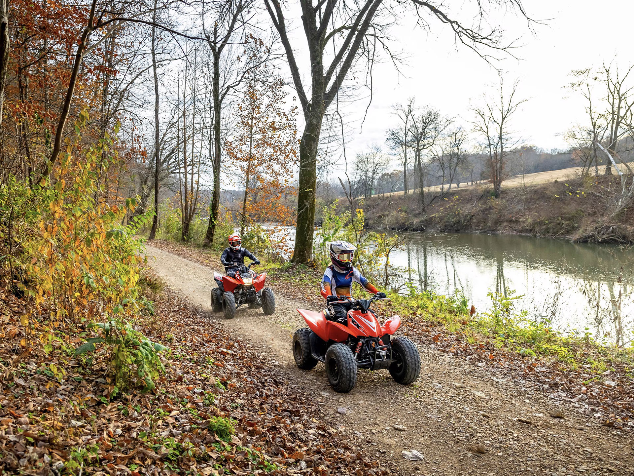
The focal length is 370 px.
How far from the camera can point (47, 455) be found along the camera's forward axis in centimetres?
220

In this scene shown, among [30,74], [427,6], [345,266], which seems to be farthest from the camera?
[427,6]

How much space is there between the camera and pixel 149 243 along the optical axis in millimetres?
22141

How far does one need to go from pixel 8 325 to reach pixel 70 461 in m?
2.41

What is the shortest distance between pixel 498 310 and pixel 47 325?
8.65m

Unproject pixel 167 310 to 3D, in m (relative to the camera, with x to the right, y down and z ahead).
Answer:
(-3.25, 1.57, 8.01)

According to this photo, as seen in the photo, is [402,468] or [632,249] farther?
[632,249]

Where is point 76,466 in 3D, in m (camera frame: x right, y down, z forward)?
(-1.43, 1.35, 2.18)

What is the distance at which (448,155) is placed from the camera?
42.8m

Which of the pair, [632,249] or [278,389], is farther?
[632,249]

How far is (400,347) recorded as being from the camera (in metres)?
4.90

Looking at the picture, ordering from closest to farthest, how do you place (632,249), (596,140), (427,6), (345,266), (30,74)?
1. (345,266)
2. (30,74)
3. (427,6)
4. (632,249)
5. (596,140)

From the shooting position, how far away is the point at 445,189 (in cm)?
5109

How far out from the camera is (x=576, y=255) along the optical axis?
62.8 feet

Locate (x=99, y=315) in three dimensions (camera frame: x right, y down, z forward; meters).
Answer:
(-2.51, 0.89, 4.26)

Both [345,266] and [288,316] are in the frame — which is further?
[288,316]

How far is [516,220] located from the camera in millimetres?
32625

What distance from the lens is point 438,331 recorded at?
7.55 m

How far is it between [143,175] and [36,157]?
24430mm

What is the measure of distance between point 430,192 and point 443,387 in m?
45.5

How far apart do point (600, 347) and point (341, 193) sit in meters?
32.1

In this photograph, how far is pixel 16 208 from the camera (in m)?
4.39

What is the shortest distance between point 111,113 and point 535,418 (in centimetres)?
1222
